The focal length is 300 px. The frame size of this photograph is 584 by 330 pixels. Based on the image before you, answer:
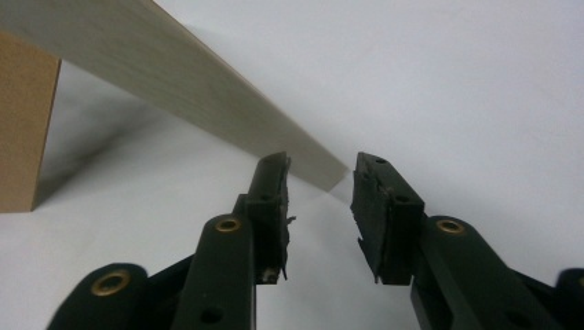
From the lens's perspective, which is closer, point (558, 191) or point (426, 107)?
point (558, 191)

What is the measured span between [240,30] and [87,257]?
220mm

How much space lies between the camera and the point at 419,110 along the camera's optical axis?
189 mm

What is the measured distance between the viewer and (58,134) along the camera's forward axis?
242 mm

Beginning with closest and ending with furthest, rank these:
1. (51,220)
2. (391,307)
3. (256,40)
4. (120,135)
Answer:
(391,307)
(51,220)
(120,135)
(256,40)

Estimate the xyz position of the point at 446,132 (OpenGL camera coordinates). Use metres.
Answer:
(0.092, 0.019, -0.177)

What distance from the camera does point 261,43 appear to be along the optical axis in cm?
26.1

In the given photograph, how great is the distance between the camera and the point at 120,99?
252 mm

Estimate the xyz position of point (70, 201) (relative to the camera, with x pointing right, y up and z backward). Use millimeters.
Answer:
(-148, -25, -200)

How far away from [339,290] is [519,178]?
0.360ft

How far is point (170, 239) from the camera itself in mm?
170

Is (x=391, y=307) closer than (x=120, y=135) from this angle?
Yes

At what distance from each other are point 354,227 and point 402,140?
63mm

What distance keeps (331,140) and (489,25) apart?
0.156 metres

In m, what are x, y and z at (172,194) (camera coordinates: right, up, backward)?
(-0.074, -0.019, -0.187)

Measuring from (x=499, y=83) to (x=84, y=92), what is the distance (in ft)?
1.080

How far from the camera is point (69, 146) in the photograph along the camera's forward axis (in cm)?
23.1

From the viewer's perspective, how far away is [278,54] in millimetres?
248

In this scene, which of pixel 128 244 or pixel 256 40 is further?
pixel 256 40

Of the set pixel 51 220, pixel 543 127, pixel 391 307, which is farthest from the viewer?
pixel 51 220

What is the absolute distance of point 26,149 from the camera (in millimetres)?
168

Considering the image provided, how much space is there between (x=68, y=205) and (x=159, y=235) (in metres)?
0.078

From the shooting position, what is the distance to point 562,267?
128 mm
